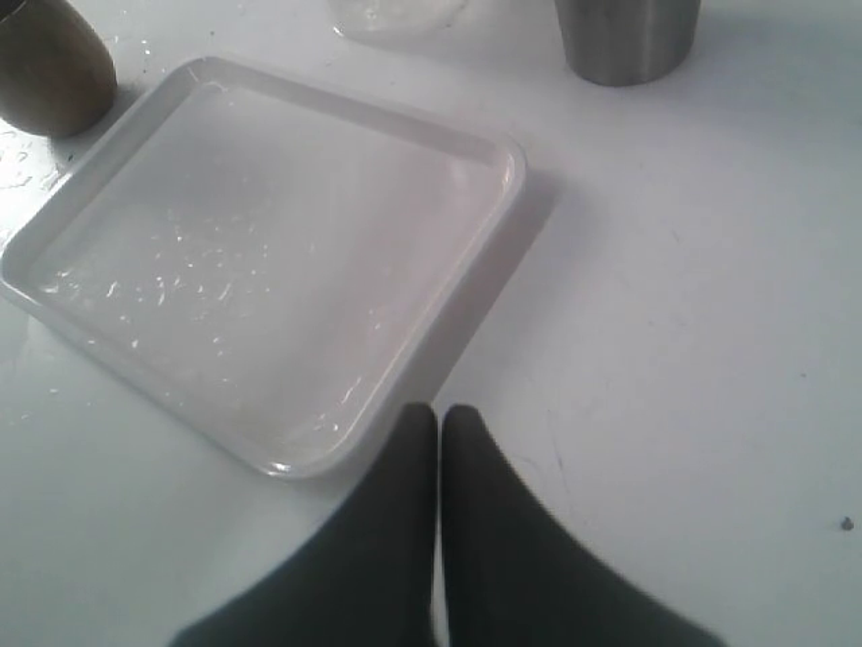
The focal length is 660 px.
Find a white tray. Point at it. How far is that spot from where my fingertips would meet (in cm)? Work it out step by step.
Where the fingertips would meet: at (438, 481), depth: about 12.0 cm
White tray: at (264, 250), depth: about 32.5 cm
Forward = object depth - fingertip depth = 32.5 - 12.0 = 20.5 cm
Right of the fingertips: about -8.2 cm
Down from the fingertips: about -5.6 cm
Distance = sqrt(forward^2 + right^2 + down^2) = sqrt(20.5^2 + (-8.2)^2 + (-5.6)^2) = 22.8 cm
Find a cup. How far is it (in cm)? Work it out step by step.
Location: (621, 41)
Edges: (565, 43), (691, 43)
Apparent size = 691 - 565 = 126 px
True size: about 5.8 cm
Depth = focal length * true size / apparent size = 660 * 5.8 / 126 = 30.4 cm
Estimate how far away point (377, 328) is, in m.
0.285
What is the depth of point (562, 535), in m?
0.078
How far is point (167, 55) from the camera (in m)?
0.441
